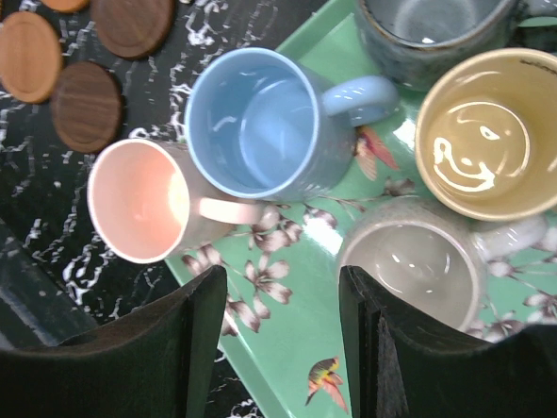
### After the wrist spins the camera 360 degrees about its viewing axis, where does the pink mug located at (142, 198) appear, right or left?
left

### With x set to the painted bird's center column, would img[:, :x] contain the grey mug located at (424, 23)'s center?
no

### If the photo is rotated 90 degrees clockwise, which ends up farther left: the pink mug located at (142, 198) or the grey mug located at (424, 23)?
the pink mug

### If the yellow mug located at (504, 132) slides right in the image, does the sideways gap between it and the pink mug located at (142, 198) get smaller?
no

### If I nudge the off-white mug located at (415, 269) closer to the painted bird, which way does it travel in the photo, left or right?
left

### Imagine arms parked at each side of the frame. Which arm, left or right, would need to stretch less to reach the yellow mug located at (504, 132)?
right

